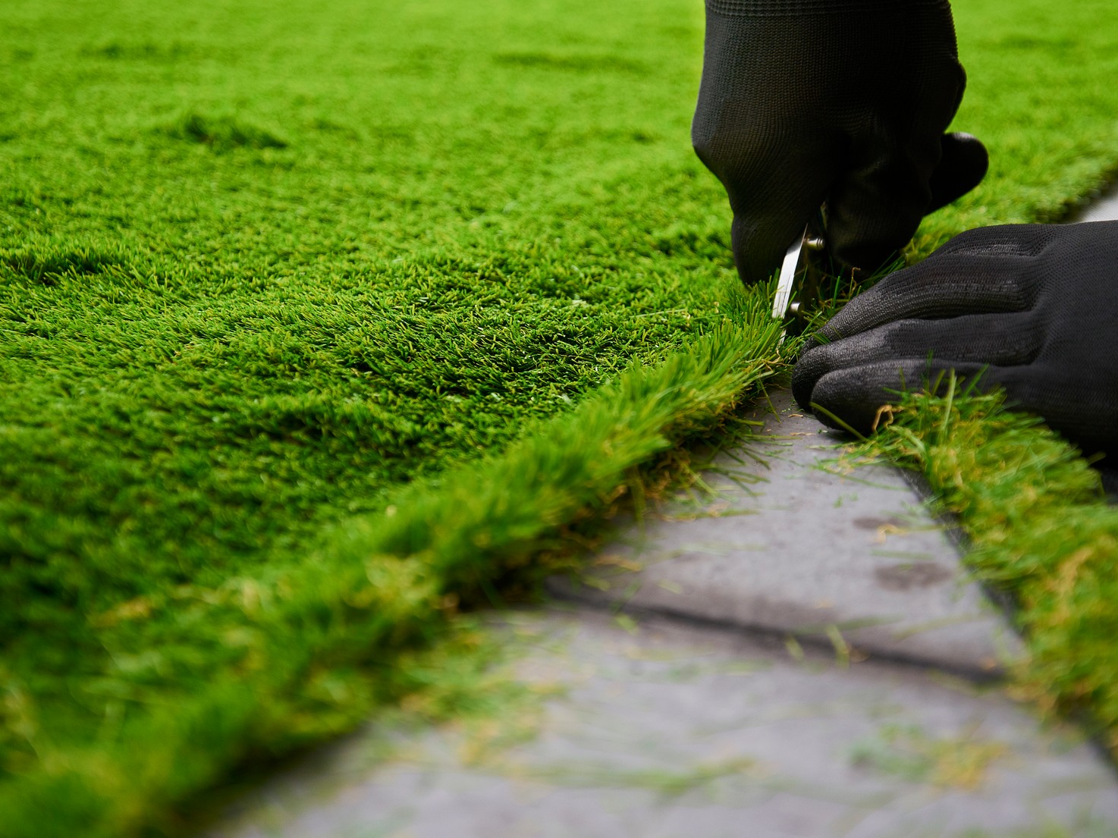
Please report the distance between the lens and the utility knife seen at (x=799, y=280).
Estimated at 634 millimeters.

